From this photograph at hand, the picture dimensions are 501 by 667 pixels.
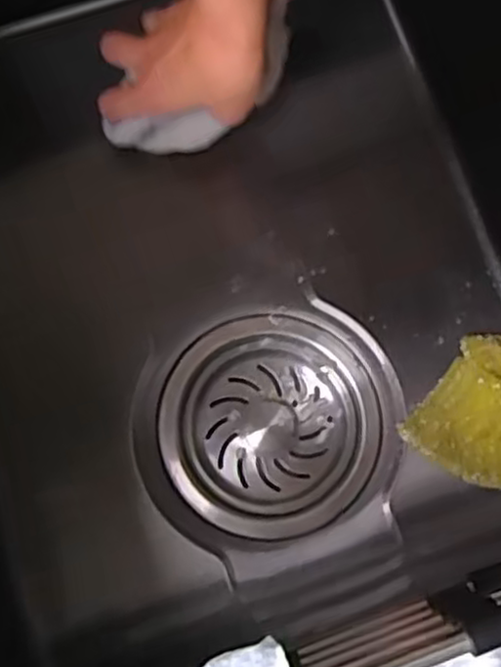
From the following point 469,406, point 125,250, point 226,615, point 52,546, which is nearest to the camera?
point 469,406

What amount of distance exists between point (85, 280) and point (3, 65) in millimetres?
205

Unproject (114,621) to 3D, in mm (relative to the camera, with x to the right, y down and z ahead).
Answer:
(-110, 234, 595)

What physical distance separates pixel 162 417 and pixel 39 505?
23.1cm

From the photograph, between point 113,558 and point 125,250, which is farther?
point 125,250

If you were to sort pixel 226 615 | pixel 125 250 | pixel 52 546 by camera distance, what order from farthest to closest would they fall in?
pixel 125 250 > pixel 52 546 > pixel 226 615

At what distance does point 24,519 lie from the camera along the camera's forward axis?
2.062ft

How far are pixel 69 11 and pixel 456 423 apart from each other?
376 millimetres

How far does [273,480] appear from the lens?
1.590ft

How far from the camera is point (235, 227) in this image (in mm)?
712

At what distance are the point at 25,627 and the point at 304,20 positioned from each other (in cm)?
51.8

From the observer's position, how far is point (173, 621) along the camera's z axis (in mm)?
575

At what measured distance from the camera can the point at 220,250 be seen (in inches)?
28.13

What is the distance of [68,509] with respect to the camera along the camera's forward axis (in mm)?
643

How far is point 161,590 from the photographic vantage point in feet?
2.021

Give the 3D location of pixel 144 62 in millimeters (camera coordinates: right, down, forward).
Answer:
(-63, -160, 442)

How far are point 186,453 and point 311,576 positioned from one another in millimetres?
144

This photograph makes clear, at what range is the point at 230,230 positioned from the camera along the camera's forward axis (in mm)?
712

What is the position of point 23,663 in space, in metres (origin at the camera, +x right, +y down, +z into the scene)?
(-0.172, 0.251, 0.560)

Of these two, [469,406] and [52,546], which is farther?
[52,546]

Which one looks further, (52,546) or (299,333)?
(52,546)

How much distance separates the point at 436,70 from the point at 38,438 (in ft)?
1.482

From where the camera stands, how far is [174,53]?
15.83 inches
